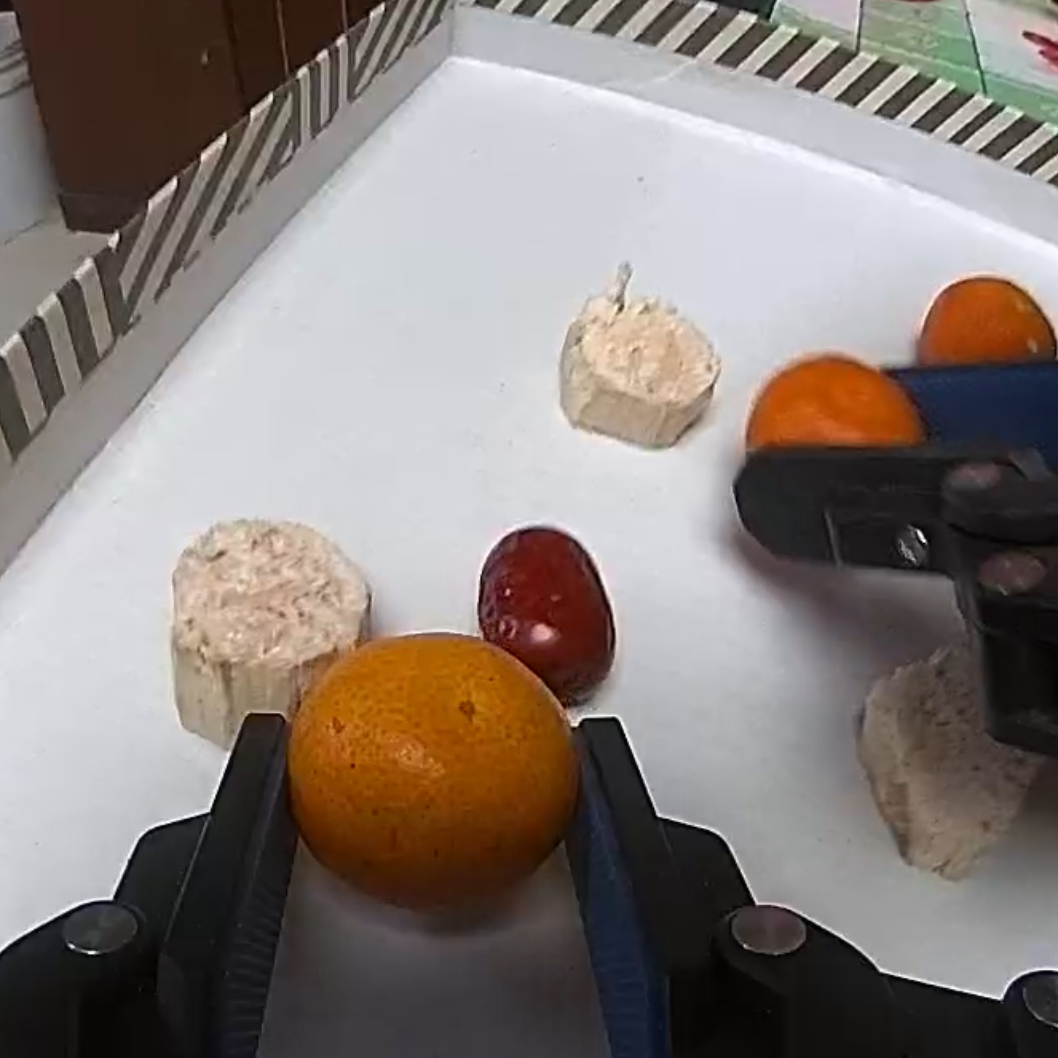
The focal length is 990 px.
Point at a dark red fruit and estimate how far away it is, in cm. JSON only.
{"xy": [540, 599], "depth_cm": 14.0}
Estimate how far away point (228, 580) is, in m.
0.136
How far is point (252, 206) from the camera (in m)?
0.200
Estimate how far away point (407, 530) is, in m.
0.169
